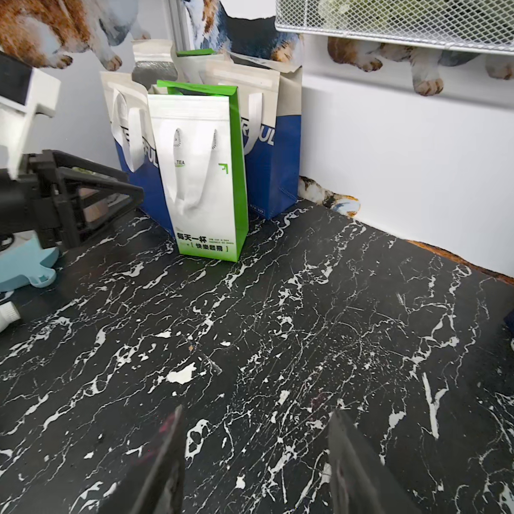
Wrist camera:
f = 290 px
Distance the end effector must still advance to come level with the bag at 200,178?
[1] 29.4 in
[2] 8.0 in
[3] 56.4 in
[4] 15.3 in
4

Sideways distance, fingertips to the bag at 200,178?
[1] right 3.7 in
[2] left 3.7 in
2

